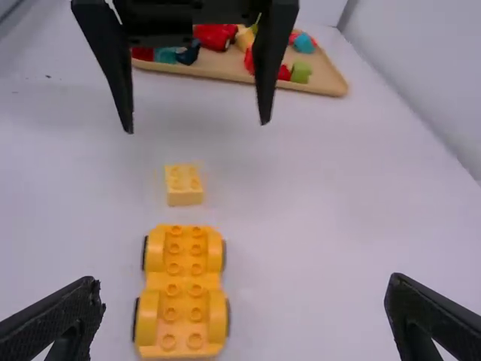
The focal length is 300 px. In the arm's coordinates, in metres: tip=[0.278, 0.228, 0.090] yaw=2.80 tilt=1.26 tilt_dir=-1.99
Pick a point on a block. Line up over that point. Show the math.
Block: pixel (183, 180)
Spot straight below the gripper: below the picture
Error right in the picture ≈ -0.031 m
Error up in the picture ≈ 0.152 m
Picture right, in the arm's axes = (cos(yaw), sin(yaw)) = (cos(2.80), sin(2.80)) = (-0.942, 0.335)
Picture up, in the arm's axes = (-sin(yaw), cos(yaw)) = (-0.335, -0.942)
Move = error right × picture right + error up × picture up = -0.031 × (-0.942, 0.335) + 0.152 × (-0.335, -0.942) = (-0.022, -0.154) m
New position = tip + move = (0.278, 0.228) + (-0.022, -0.154) = (0.256, 0.074) m
Length of the move = √((-0.022)² + (-0.154)²) = 0.156 m
Lined up already (within 0.02 m)? 0.156 ≥ 0.02, so no
